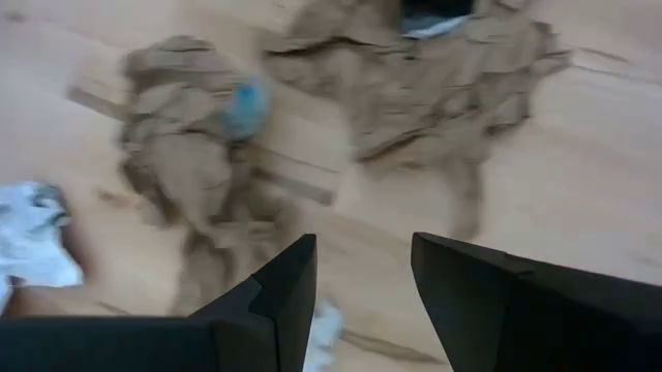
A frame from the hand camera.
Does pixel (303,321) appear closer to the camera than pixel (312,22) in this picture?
yes
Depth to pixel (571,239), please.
182 millimeters
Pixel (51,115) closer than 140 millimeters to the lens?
no
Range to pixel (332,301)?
200 millimeters
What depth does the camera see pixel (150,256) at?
218 millimeters
